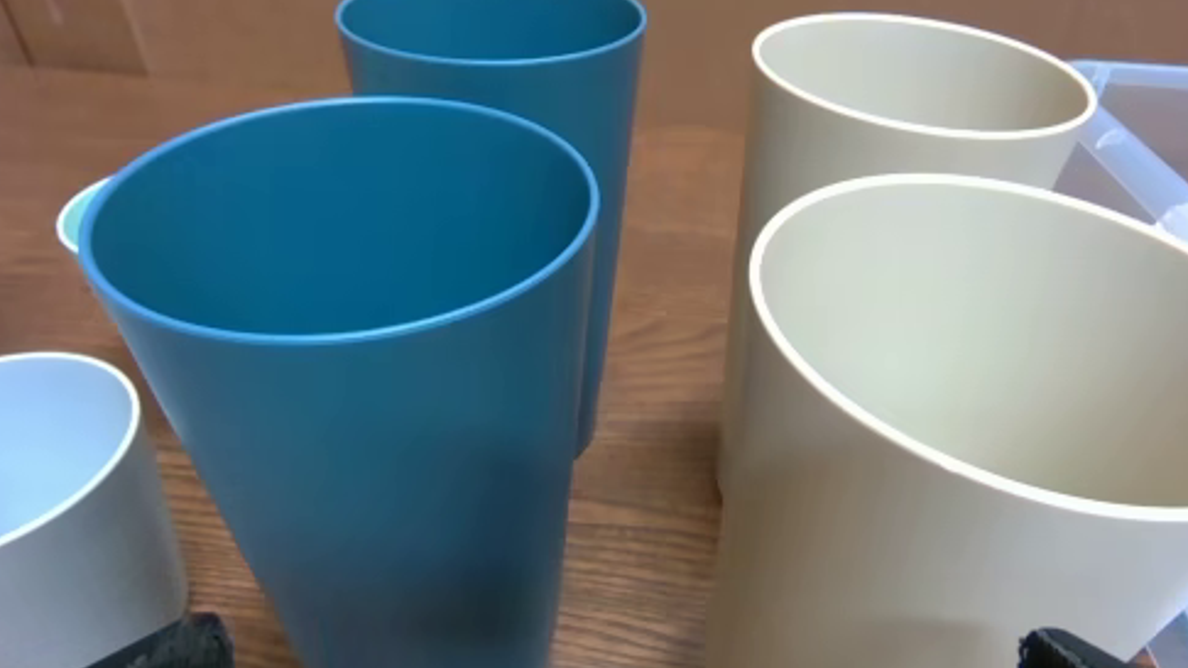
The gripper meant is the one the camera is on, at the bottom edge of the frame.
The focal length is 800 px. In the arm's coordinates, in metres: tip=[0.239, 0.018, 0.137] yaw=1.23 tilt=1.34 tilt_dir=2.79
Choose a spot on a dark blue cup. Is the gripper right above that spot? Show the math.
Dark blue cup: at (336, 248)
Spot straight below the gripper: below the picture
Gap right in the picture ~ -0.068 m
Gap up in the picture ~ 0.111 m
Picture right, in the arm's axes = (cos(yaw), sin(yaw)) = (cos(1.23), sin(1.23)) = (0.334, 0.942)
Picture up, in the arm's axes = (-sin(yaw), cos(yaw)) = (-0.942, 0.334)
Move = gap right * picture right + gap up * picture up = -0.068 * (0.334, 0.942) + 0.111 * (-0.942, 0.334) = (-0.127, -0.027) m
New position = tip + move = (0.239, 0.018) + (-0.127, -0.027) = (0.112, -0.009) m
Distance to move = sqrt((-0.127)**2 + (-0.027)**2) = 0.130 m
Lined up (within 0.02 m)? 0.130 >= 0.02, so no
